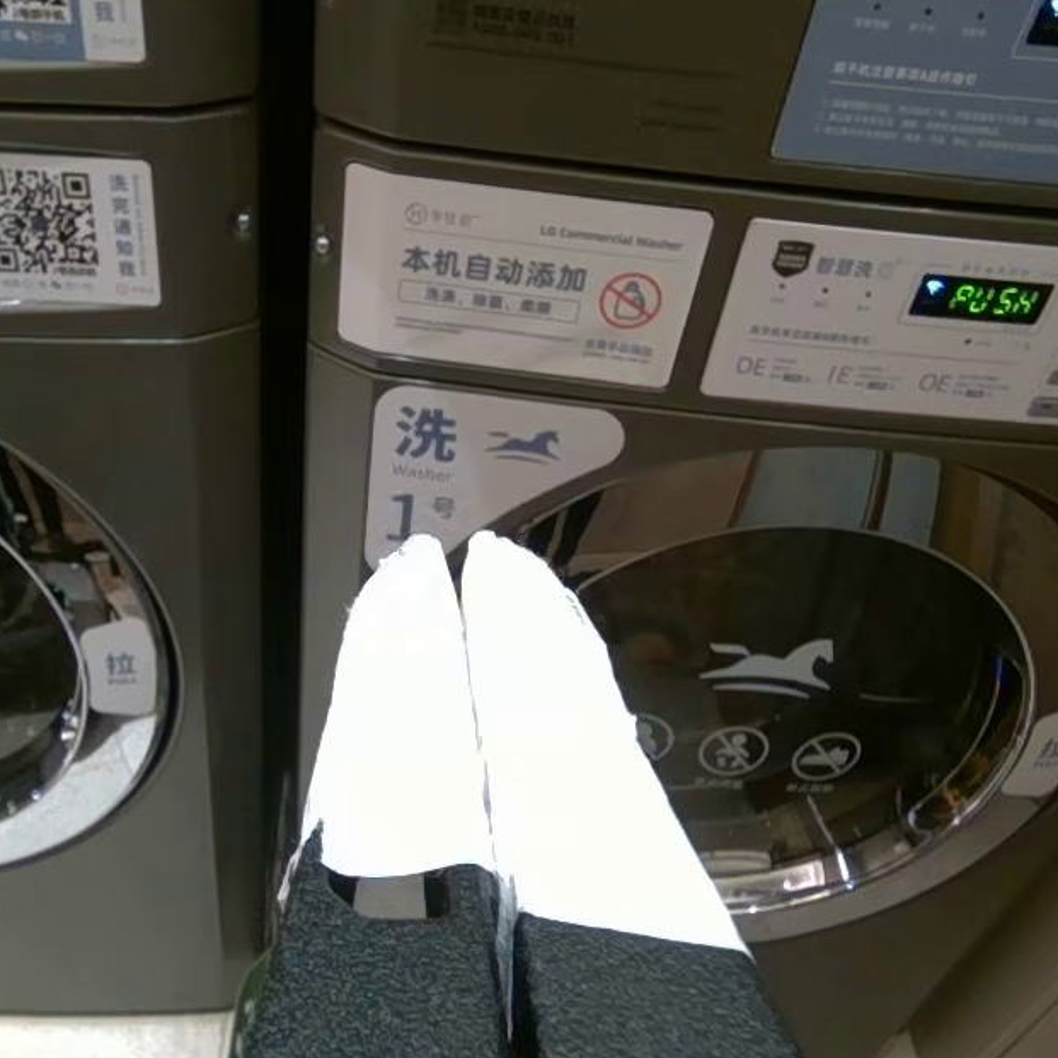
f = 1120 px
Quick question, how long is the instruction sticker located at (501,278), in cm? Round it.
19 cm
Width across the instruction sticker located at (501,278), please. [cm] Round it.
10 cm
